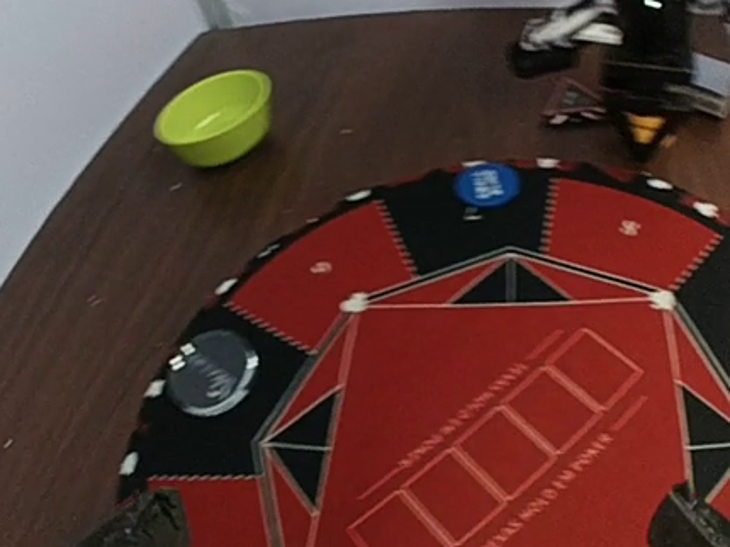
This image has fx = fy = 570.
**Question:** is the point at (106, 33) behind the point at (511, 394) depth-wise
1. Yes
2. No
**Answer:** 1

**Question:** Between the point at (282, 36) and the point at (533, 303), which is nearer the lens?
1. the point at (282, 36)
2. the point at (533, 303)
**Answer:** 2

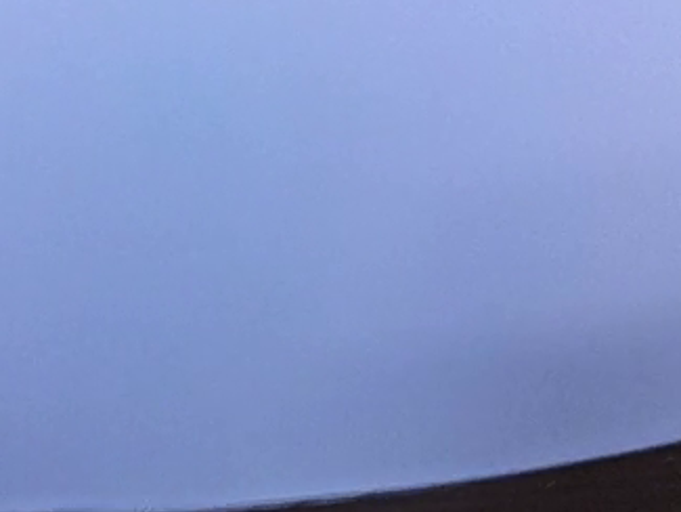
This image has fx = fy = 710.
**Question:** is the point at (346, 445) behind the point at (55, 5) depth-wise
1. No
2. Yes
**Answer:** 2

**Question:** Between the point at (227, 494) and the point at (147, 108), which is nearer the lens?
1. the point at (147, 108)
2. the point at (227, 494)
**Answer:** 1

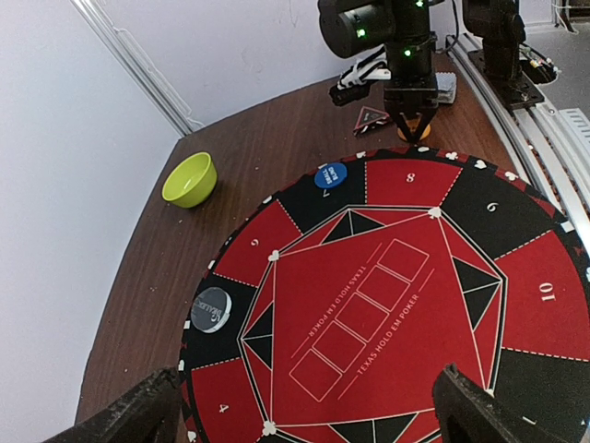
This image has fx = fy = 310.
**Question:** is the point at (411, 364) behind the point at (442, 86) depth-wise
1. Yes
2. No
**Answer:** 2

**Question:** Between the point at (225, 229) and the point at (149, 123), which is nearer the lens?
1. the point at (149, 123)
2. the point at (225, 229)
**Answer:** 2

